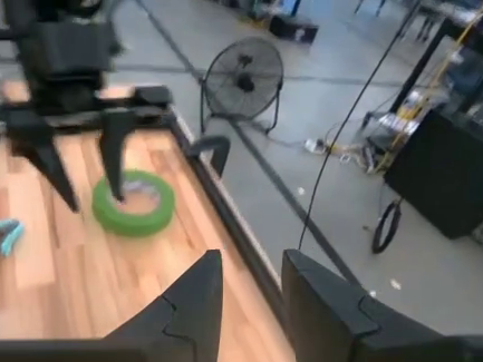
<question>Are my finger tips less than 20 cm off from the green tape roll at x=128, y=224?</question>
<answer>No.</answer>
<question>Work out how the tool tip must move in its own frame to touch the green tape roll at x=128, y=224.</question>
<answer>14.0 cm left, 14.9 cm down, 36.4 cm forward.</answer>
